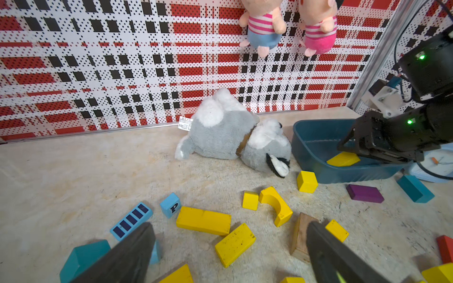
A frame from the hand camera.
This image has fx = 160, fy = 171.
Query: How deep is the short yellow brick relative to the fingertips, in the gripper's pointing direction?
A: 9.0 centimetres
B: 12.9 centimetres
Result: A
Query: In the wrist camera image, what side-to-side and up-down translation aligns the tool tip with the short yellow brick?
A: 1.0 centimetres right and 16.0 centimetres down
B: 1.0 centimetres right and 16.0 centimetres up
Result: A
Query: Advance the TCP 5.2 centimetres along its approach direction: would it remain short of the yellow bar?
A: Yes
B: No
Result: A
